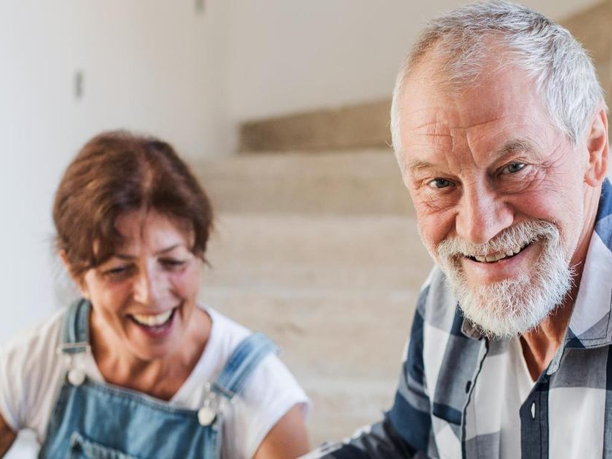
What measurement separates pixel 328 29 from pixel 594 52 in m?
1.68

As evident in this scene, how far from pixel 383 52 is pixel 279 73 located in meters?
0.45

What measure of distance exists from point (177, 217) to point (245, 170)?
5.22 ft

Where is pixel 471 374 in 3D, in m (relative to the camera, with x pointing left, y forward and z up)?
(-0.23, 1.31, -0.20)

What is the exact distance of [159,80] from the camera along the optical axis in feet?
9.14

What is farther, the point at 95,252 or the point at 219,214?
the point at 219,214

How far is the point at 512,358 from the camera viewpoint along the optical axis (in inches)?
49.9

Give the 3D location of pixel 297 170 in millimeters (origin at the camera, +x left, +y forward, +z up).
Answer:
(24, 2942, 181)

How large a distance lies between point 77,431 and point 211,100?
2.38 metres

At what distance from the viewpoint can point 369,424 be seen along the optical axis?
80.7 inches

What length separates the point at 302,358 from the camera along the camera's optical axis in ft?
7.01

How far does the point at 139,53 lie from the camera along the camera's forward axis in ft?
8.23

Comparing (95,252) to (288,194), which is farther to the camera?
(288,194)

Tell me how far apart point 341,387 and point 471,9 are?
1.16 metres

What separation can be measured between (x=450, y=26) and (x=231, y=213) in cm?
178

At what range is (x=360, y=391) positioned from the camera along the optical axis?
2.03 metres

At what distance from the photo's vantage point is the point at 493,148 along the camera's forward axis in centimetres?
100

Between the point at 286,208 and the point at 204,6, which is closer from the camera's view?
the point at 286,208

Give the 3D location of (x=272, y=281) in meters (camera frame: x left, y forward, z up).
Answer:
(0.09, 2.42, -0.13)

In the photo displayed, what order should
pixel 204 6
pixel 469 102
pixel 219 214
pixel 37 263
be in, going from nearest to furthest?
pixel 469 102
pixel 37 263
pixel 219 214
pixel 204 6

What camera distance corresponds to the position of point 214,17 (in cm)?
368

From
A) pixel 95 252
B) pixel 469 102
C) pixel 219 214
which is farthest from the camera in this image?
pixel 219 214

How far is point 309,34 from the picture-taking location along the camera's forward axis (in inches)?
160
